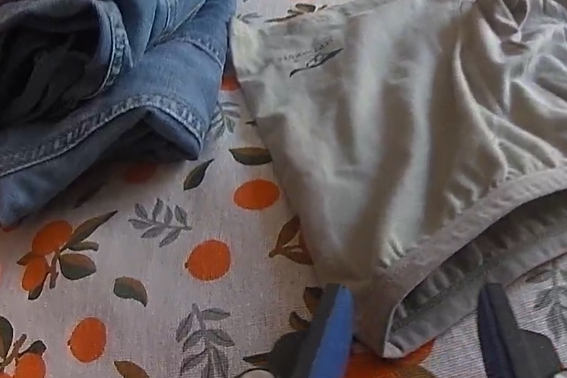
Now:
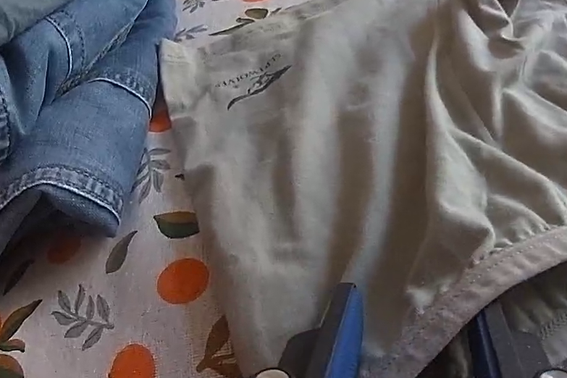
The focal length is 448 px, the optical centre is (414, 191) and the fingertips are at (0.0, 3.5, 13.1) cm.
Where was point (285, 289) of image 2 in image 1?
[348, 196]
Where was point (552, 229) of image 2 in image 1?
[548, 169]
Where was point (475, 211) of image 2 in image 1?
[494, 148]
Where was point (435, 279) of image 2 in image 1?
[466, 190]
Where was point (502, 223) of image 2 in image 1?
[513, 161]
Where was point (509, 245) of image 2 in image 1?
[519, 175]
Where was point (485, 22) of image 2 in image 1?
[499, 28]
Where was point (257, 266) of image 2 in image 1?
[326, 179]
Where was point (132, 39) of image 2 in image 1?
[205, 14]
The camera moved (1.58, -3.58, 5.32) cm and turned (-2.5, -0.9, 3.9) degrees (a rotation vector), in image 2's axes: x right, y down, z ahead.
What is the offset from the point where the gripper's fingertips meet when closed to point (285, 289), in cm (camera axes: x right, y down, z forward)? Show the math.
Same point in image 1: (348, 196)
Lens distortion: small
With the camera's turn undone = (348, 196) rotated by (2.5, 0.9, -3.9) degrees = (355, 181)
Shift in y = 181 - 289 = -108 px
Pixels from centre = 181 - 191 = -10 px
Depth = (focal length * move down - pixels from centre * move ahead) / shift = (448 * (-3.58) - (-10) * 5.32) / (-108) = (-1603.84 - (-53.2)) / (-108) = -1550.64 / (-108) = 14.4 cm
Right of the camera ~ -4.3 cm
Down from the camera ~ 3.3 cm
From the fingertips = (right, down, depth) - fingertips = (-4.3, 3.3, 14.4) - (0.0, 3.5, 13.1) = (-4.3, -0.2, 1.3) cm
Between the fingers? maybe
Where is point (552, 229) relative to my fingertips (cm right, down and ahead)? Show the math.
Same point in image 1: (548, 169)
Lens distortion: small
With the camera's turn undone = (548, 169) rotated by (2.5, 0.9, -3.9) degrees = (554, 140)
Shift in y = 140 - 229 = -89 px
Pixels from centre = 140 - 191 = -51 px
Depth = (focal length * move down - pixels from centre * move ahead) / shift = (448 * (-3.58) - (-51) * 5.32) / (-89) = (-1603.84 - (-271.32)) / (-89) = -1332.52 / (-89) = 15.0 cm
Right of the camera = (x - centre x) * depth / focal length = (552 - 414) * 15.0 / 448 = 4.6 cm
Down from the camera = (y - centre y) * depth / focal length = (229 - 191) * 15.0 / 448 = 1.3 cm
From the fingertips = (right, down, depth) - fingertips = (4.6, 1.3, 15.0) - (0.0, 3.5, 13.1) = (4.6, -2.2, 1.9) cm
Between the fingers? no
